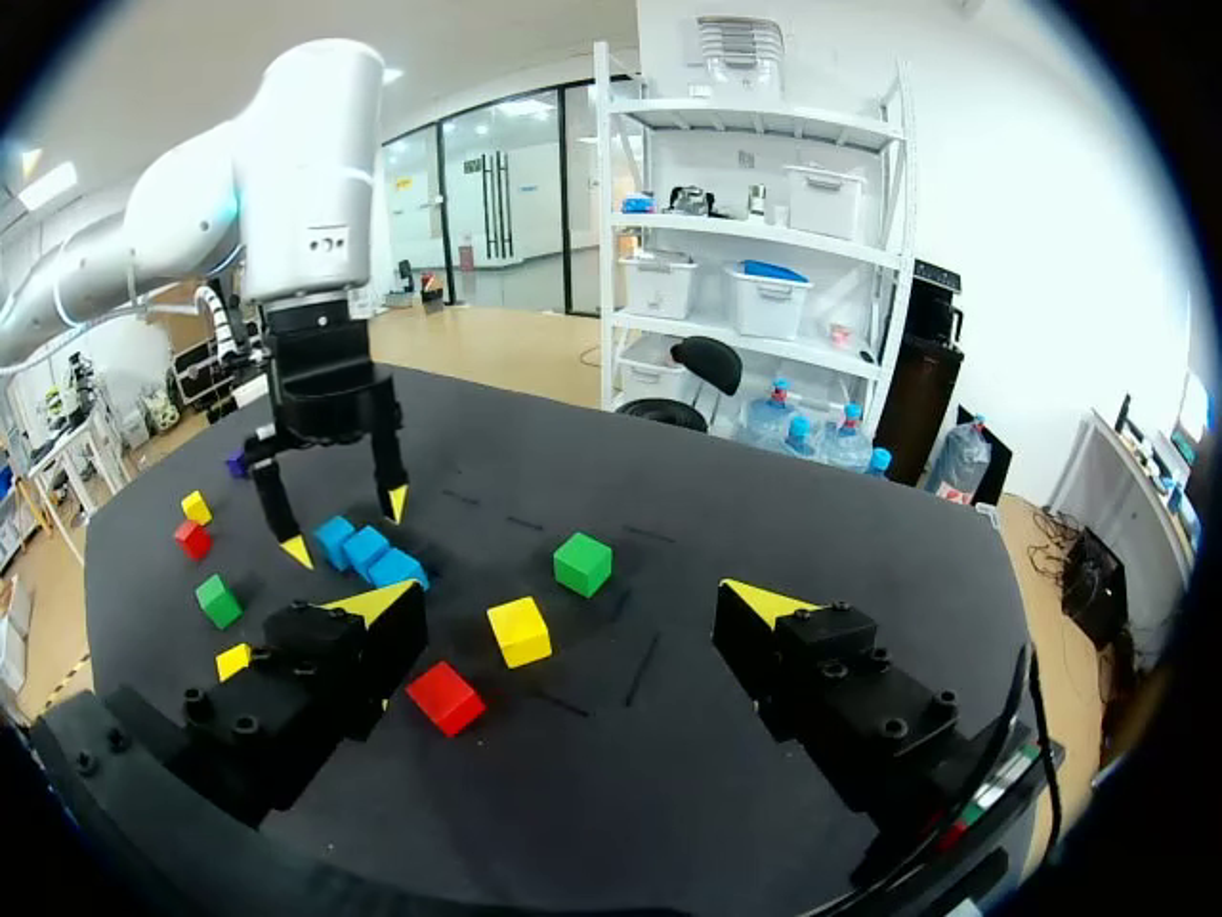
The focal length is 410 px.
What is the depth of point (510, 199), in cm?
320.1
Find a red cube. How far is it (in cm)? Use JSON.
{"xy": [440, 692], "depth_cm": 18.1}
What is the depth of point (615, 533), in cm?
32.9
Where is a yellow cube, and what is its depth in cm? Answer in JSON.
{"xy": [520, 629], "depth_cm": 22.0}
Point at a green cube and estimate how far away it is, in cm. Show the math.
Location: (583, 558)
Edges: (558, 550), (606, 578)
Span in the image = sqrt((606 - 558)^2 + (578 - 550)^2) = 56 px
Actual span ≈ 3.9 cm
Depth = focal length * actual span / span in the image = 410 * 3.9 / 56 = 28.6 cm
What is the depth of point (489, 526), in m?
0.338
